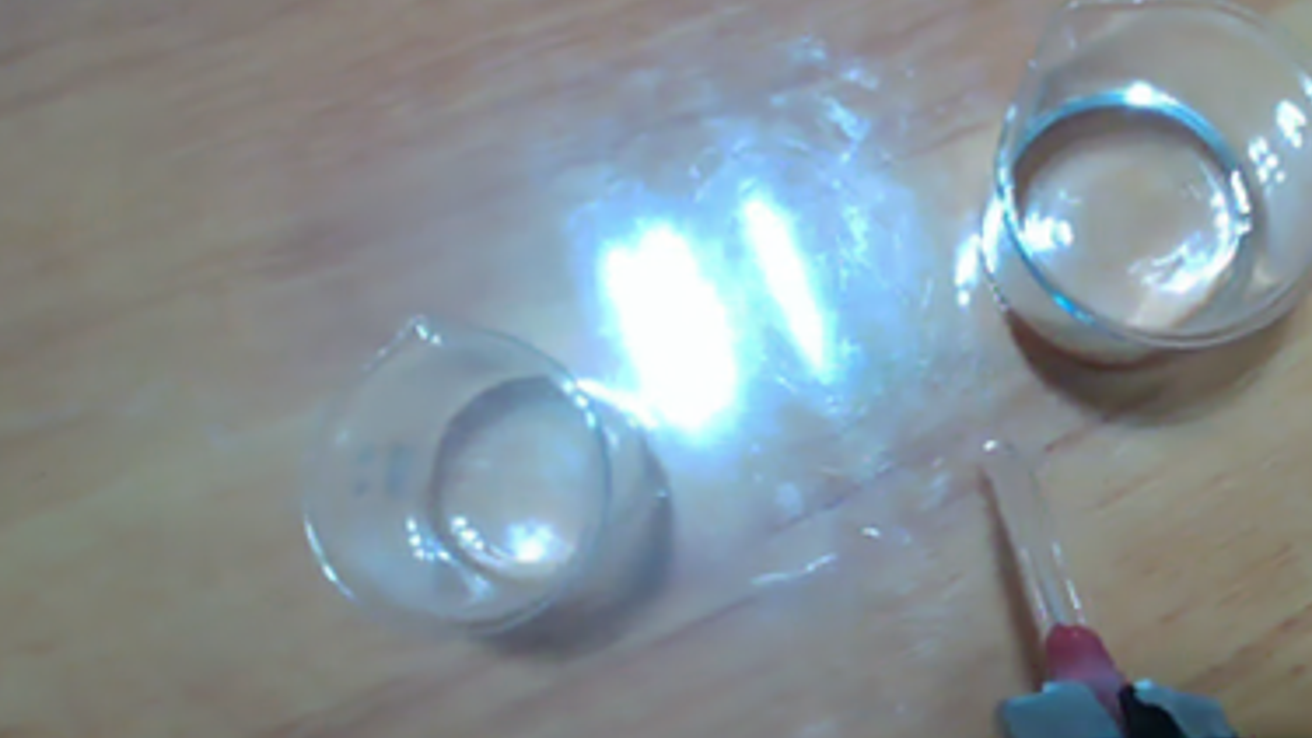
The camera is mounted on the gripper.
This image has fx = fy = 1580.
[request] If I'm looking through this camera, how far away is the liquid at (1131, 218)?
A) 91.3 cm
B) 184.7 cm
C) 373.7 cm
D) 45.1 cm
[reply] D
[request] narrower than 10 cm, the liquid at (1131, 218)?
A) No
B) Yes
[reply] B
